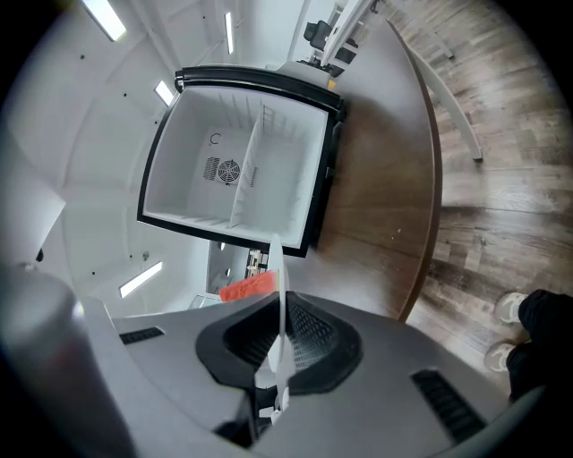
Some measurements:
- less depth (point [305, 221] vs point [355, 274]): Point [355, 274].
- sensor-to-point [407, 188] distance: 12.7 cm.
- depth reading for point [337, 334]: 5.1 cm.
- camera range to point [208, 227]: 29.2 cm.
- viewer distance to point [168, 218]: 27.1 cm.
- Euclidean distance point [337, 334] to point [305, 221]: 28.6 cm.
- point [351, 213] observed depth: 23.5 cm.
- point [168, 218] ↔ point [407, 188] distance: 45.8 cm.
